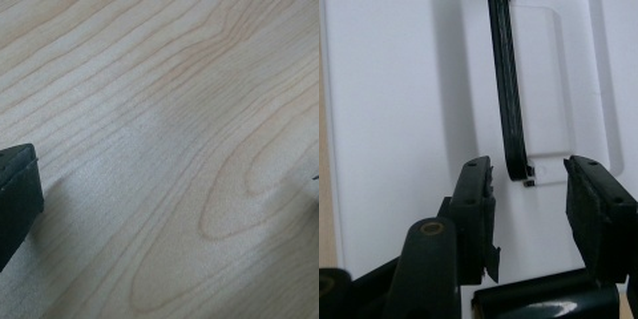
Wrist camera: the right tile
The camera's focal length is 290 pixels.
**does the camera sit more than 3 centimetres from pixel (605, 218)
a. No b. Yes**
b. Yes

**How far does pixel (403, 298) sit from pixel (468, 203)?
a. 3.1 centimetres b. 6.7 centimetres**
a. 3.1 centimetres

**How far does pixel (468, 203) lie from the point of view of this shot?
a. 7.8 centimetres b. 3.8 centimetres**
a. 7.8 centimetres

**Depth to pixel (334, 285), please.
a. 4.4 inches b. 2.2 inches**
b. 2.2 inches

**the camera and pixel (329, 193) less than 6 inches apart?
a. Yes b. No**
b. No

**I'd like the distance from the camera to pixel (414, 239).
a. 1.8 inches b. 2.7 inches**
b. 2.7 inches

